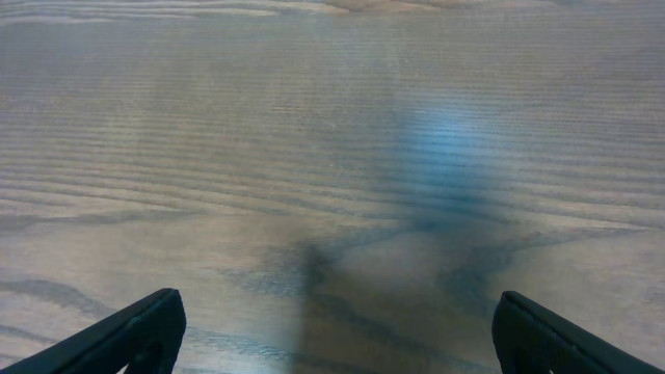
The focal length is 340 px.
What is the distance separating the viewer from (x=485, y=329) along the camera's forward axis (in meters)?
0.164

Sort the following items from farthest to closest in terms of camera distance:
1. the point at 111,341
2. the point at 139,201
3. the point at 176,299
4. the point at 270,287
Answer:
the point at 139,201 > the point at 270,287 > the point at 176,299 > the point at 111,341

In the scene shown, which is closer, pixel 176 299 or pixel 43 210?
pixel 176 299

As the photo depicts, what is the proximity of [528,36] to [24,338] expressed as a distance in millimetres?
370

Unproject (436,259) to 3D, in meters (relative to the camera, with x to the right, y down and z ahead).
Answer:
(0.055, 0.039, 0.181)

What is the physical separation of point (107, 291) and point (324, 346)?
0.128 m

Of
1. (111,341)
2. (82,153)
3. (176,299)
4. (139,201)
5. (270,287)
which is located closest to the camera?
(111,341)

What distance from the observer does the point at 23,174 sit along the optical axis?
231mm

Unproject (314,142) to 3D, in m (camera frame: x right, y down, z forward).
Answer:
(-0.013, -0.029, 0.219)

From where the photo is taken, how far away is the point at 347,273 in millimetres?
182

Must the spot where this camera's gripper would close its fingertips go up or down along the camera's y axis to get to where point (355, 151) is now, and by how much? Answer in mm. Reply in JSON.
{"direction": "up", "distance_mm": 57}

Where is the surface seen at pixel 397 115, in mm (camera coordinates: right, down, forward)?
(41, -47, 222)

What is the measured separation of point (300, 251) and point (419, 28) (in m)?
0.189

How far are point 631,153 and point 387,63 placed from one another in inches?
6.29

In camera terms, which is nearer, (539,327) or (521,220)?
(539,327)

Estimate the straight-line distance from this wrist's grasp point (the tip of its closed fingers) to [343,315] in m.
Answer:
0.085

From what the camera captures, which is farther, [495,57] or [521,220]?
[495,57]

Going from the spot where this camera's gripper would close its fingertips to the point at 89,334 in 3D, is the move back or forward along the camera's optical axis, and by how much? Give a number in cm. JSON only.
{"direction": "back", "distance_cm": 2.9}

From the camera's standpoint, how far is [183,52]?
26.7 cm

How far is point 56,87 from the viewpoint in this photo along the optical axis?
264mm

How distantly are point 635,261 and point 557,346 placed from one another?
0.491 ft

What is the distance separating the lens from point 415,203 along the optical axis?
0.196 m

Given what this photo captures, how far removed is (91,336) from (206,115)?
19.4 cm

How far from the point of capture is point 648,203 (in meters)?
0.183

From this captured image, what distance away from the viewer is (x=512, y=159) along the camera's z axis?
0.662ft

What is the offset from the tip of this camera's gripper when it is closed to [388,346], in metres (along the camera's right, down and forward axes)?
(0.027, 0.045, 0.070)

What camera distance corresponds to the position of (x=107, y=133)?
0.239 m
